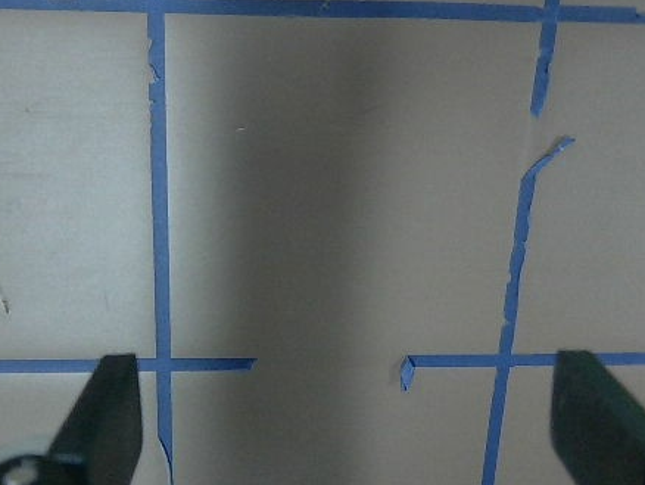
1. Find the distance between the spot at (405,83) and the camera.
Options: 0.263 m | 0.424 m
0.424 m
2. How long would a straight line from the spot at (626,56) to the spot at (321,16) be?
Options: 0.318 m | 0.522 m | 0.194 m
0.194 m
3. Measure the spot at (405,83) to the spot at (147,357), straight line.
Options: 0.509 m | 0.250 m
0.250 m
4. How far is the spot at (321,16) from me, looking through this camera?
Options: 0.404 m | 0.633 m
0.404 m
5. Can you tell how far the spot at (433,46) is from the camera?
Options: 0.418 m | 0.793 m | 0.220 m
0.418 m
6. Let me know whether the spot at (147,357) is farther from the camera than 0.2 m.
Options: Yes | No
Yes
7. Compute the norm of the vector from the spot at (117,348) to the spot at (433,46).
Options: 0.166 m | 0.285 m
0.285 m
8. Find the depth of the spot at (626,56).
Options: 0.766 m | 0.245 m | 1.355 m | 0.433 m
0.433 m
